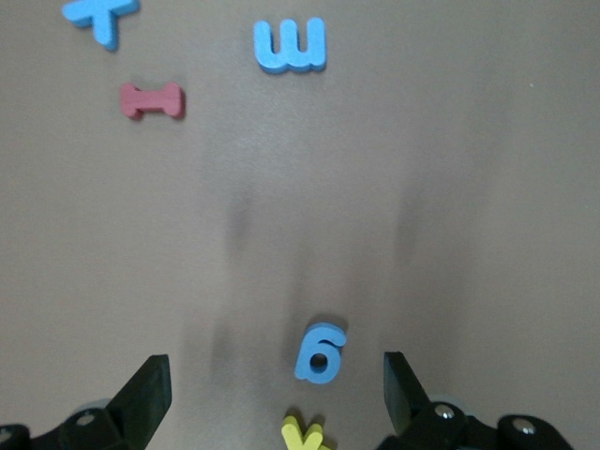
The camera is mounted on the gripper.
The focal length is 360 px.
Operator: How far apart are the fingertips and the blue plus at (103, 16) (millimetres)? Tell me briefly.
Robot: Around 193 millimeters, I'd say.
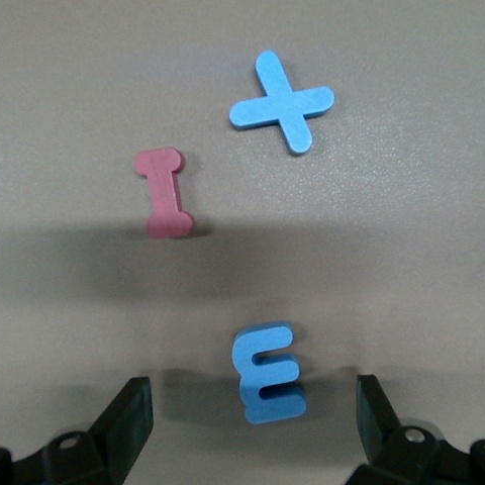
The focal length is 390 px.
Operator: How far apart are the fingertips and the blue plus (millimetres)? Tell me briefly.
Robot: Around 112 millimeters, I'd say.
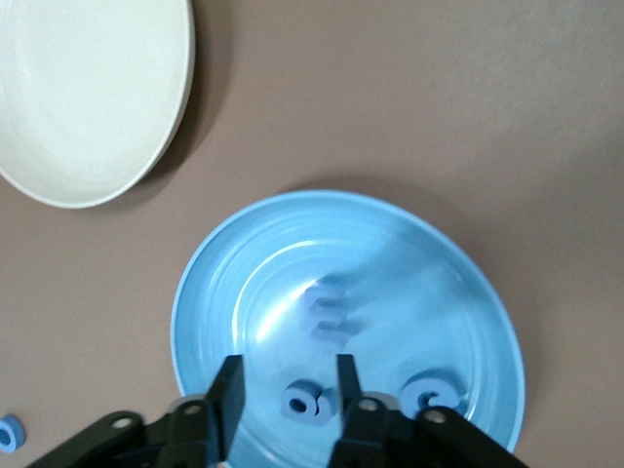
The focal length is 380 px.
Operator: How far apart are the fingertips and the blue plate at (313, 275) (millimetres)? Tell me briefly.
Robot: Around 66 millimeters, I'd say.
